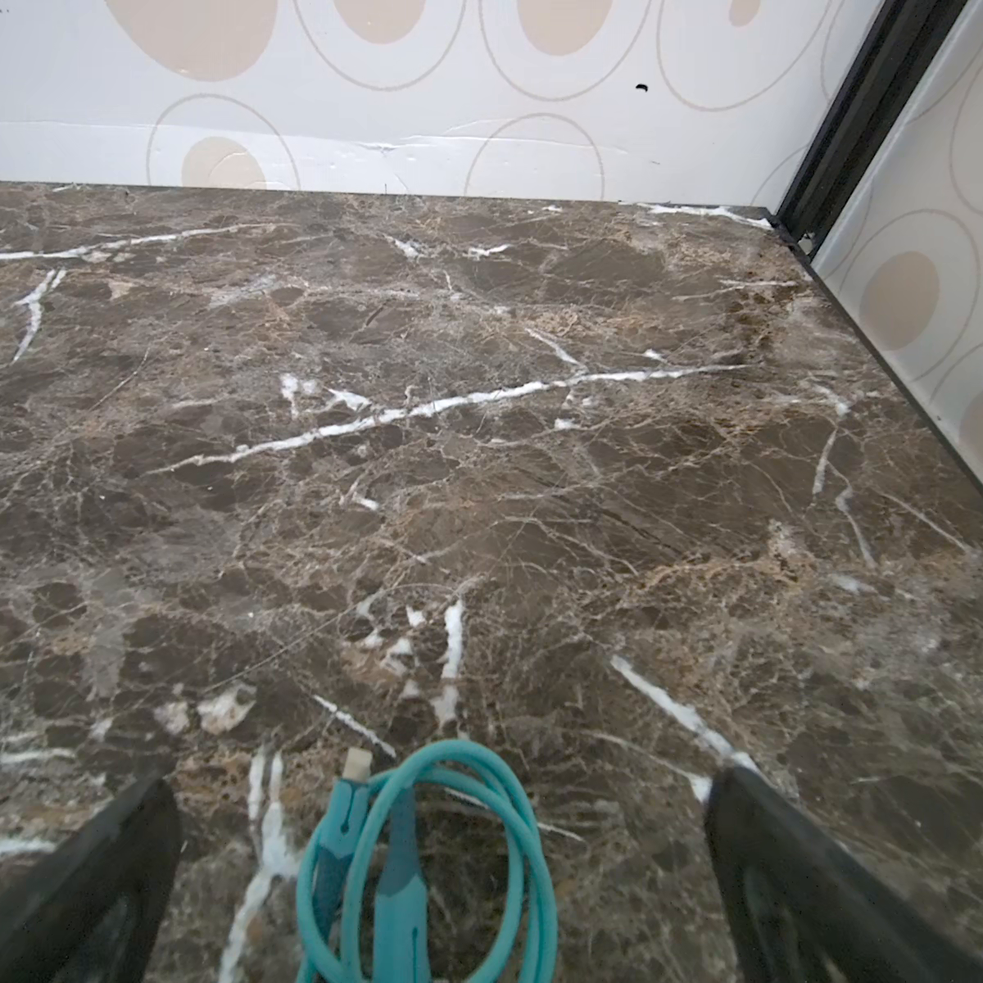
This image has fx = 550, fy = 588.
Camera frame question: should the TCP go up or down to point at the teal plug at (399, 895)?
down
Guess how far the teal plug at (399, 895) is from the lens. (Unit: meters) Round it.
0.13 m
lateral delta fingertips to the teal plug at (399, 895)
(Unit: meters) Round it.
left 0.01 m
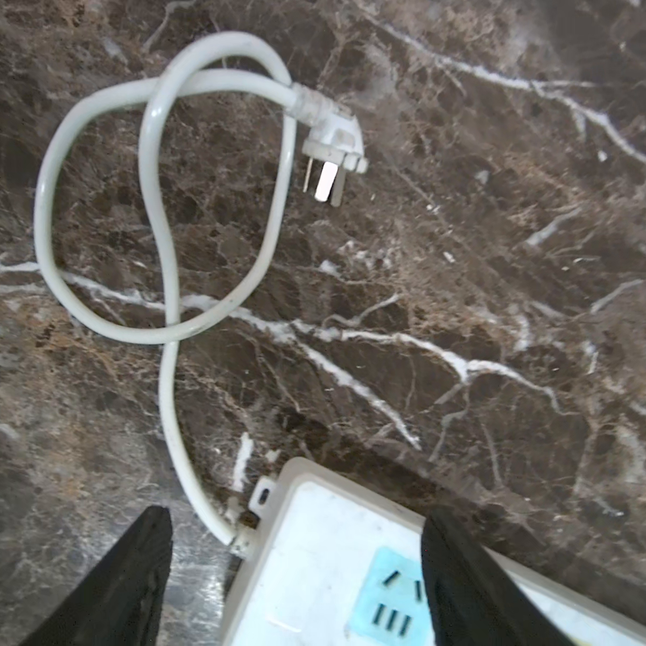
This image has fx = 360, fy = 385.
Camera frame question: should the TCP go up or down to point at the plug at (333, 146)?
up
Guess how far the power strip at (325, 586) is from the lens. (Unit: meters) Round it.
0.15 m
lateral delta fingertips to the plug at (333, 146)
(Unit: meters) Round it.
right 0.02 m
